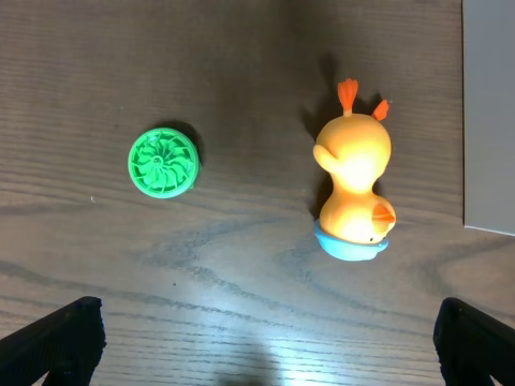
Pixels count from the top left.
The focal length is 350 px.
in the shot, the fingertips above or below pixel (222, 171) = Below
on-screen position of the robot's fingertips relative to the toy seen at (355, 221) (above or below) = Below
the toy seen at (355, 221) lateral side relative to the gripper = Right
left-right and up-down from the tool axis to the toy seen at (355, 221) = Right 0.061 metres, then down 0.047 metres
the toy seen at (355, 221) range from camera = 0.233 metres
